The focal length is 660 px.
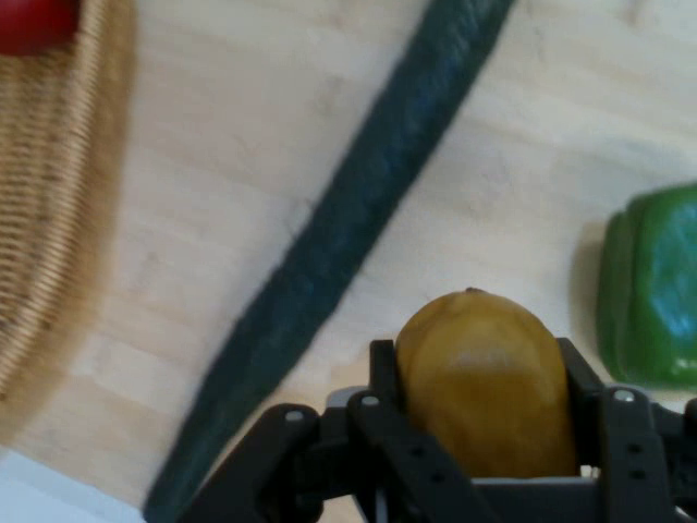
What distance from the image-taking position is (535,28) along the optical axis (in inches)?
13.55

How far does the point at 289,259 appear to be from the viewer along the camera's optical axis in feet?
0.992

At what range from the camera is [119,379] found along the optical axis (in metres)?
0.331

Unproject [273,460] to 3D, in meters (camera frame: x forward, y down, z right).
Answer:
(0.120, 0.036, -0.014)

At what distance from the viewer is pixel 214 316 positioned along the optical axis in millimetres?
332

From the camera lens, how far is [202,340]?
13.00 inches

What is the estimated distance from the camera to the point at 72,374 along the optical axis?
335 mm

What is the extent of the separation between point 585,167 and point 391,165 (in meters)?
0.100

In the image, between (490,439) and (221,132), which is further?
(221,132)

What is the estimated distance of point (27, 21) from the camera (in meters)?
0.302

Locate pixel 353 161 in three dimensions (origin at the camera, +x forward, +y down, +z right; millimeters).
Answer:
(304, -46, 2)

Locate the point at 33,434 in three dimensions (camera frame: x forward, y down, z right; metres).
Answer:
(0.331, 0.087, -0.157)

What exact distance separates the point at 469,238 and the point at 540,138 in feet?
0.202

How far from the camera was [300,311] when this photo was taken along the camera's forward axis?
298mm

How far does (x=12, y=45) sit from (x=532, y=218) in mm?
261

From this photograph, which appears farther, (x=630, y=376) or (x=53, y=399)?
(x=53, y=399)

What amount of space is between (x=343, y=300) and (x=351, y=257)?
34 millimetres

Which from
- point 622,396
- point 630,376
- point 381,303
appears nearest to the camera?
point 622,396

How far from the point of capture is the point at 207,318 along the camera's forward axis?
1.088ft

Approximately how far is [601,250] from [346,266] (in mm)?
123

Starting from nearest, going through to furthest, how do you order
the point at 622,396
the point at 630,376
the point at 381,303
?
the point at 622,396, the point at 630,376, the point at 381,303

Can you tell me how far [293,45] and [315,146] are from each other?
0.198 feet
